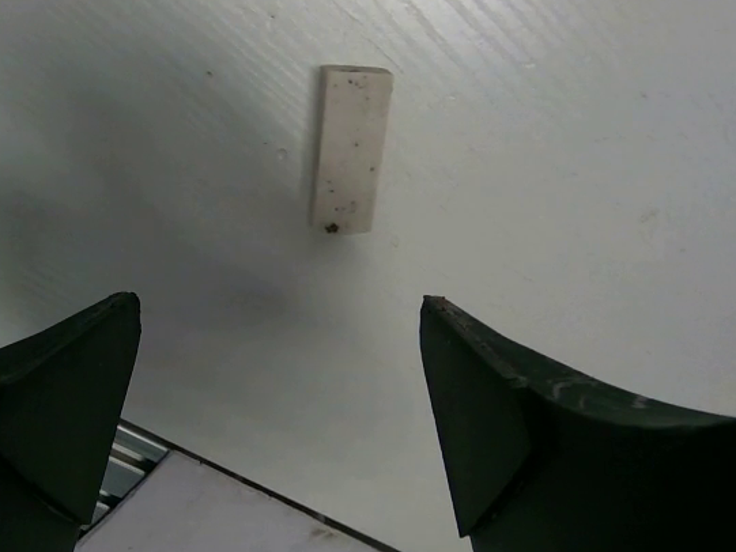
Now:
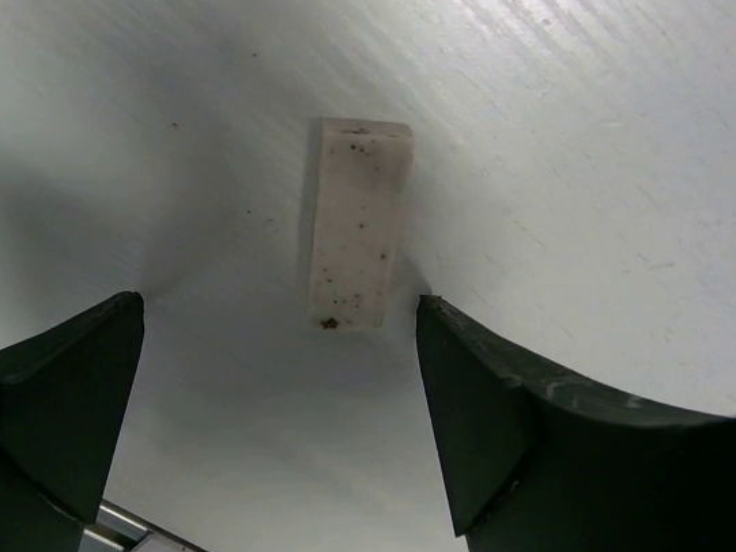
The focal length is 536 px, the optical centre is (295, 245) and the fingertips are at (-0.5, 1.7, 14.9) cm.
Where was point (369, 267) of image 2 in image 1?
[362, 178]
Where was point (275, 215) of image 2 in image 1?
[285, 145]
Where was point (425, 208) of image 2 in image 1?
[399, 134]
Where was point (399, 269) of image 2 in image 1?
[381, 185]
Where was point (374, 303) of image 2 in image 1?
[366, 209]
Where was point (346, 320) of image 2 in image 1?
[344, 224]
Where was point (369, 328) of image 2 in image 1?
[362, 230]
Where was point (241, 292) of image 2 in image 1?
[256, 212]
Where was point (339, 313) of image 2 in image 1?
[339, 218]
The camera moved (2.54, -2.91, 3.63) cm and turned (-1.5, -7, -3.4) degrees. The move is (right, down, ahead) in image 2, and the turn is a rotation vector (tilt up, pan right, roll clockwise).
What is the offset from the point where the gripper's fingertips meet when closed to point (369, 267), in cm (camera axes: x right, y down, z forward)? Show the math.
Same point in image 1: (362, 178)
Lens distortion: small
With the camera's turn undone = (362, 178) rotated by (1.5, 7, 3.4) degrees = (435, 168)
Shift in y = 168 - 267 = -99 px
Pixels from centre = 168 - 245 = -77 px
Depth = (focal length * move down - pixels from centre * move ahead) / shift = (536 * (-2.91) - (-77) * 3.63) / (-99) = (-1559.76 - (-279.51)) / (-99) = -1280.25 / (-99) = 12.9 cm
Right of the camera = (x - centre x) * depth / focal length = (369 - 295) * 12.9 / 536 = 1.8 cm
Down from the camera = (y - centre y) * depth / focal length = (267 - 245) * 12.9 / 536 = 0.5 cm
Offset = (right, down, depth) - fingertips = (1.8, 0.5, 12.9) - (-0.5, 1.7, 14.9) = (2.3, -1.2, -2.0) cm
Between the fingers? no
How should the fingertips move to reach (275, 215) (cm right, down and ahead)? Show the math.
Same point in image 1: (285, 145)
Lens distortion: small
With the camera's turn undone = (285, 145) rotated by (1.5, 7, 3.4) degrees = (357, 131)
Shift in y = 131 - 215 = -84 px
Pixels from centre = 131 - 245 = -114 px
Depth = (focal length * move down - pixels from centre * move ahead) / shift = (536 * (-2.91) - (-114) * 3.63) / (-84) = (-1559.76 - (-413.82)) / (-84) = -1145.94 / (-84) = 13.6 cm
Right of the camera = (x - centre x) * depth / focal length = (275 - 295) * 13.6 / 536 = -0.5 cm
Down from the camera = (y - centre y) * depth / focal length = (215 - 245) * 13.6 / 536 = -0.8 cm
Offset = (right, down, depth) - fingertips = (-0.5, -0.8, 13.6) - (-0.5, 1.7, 14.9) = (0.0, -2.5, -1.3) cm
Between the fingers? no
